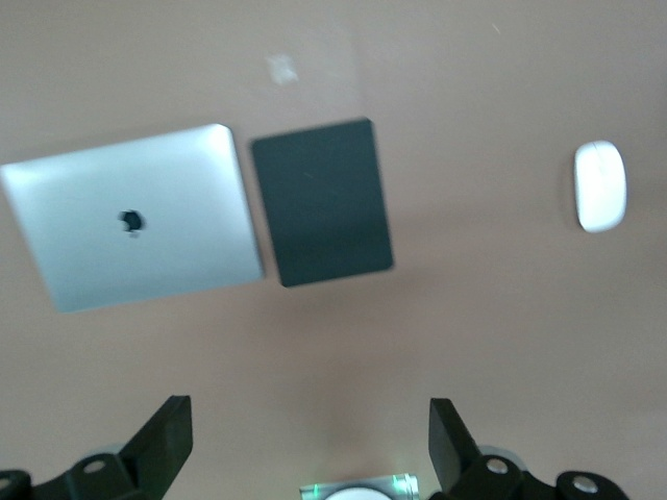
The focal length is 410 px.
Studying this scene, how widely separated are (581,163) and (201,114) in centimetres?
49.4

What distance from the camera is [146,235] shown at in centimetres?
54.5

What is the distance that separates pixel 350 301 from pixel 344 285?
0.026 metres

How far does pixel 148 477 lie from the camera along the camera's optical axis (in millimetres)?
118

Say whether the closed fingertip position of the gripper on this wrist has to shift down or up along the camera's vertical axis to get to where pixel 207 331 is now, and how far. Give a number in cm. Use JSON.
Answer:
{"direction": "down", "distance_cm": 5.2}

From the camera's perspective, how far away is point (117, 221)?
1.769 feet

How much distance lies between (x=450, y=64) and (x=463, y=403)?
1.622 ft

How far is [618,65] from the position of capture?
19.68 inches

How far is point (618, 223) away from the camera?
1.824ft

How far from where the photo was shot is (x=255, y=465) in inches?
26.15

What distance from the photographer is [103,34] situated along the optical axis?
48.5cm

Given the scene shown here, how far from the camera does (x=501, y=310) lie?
591 mm

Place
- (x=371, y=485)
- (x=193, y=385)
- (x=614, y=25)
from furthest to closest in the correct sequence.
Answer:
(x=371, y=485) > (x=193, y=385) > (x=614, y=25)

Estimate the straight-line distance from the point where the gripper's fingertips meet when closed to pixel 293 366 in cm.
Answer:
46.4

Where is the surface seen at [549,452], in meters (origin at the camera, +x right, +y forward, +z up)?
(0.352, 0.662, -0.328)

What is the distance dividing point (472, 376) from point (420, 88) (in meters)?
0.427

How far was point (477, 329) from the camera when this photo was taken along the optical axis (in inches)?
23.59

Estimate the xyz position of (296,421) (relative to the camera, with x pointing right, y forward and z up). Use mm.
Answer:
(-64, 640, -265)

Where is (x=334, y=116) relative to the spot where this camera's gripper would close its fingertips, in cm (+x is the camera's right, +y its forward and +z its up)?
(0.7, 35.0, 23.9)

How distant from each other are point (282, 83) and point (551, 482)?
73.6 centimetres

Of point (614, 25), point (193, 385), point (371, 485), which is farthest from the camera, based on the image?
point (371, 485)

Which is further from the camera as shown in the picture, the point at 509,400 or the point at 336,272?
the point at 509,400

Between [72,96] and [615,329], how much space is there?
819 millimetres

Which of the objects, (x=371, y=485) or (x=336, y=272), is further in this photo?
(x=371, y=485)

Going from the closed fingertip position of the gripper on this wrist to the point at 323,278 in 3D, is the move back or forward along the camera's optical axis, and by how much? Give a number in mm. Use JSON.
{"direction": "forward", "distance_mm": 409}

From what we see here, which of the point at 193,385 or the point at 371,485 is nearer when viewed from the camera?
the point at 193,385

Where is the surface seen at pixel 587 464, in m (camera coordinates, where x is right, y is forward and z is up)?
(0.418, 0.669, -0.350)
